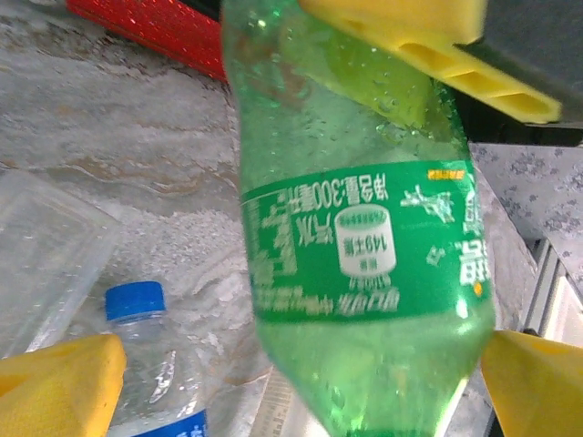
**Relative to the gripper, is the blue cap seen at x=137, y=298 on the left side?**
Yes

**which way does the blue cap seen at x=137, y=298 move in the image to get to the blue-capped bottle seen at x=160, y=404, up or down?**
down

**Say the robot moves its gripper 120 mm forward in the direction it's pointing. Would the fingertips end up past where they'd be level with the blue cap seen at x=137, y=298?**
Yes

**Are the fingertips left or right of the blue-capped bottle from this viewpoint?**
right

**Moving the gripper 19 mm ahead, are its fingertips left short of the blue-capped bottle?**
Yes

